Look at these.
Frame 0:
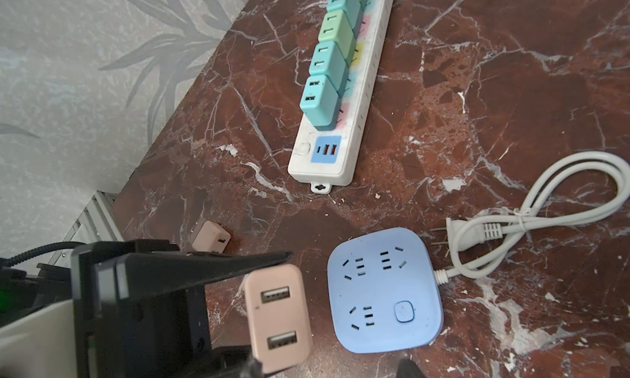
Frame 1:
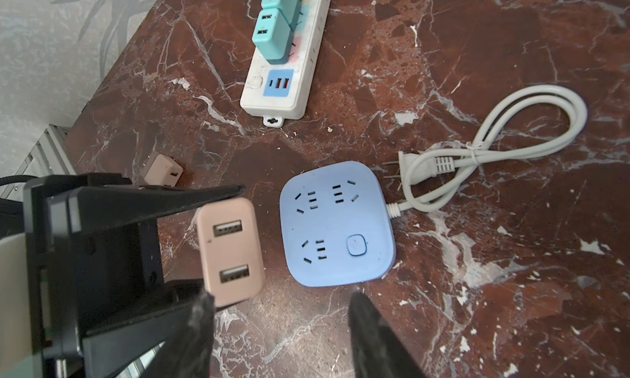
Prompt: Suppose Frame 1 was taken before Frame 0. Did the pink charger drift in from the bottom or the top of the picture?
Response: the top

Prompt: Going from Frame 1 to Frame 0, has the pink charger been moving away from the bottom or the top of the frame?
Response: the top

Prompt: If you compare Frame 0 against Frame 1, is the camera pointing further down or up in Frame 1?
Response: down

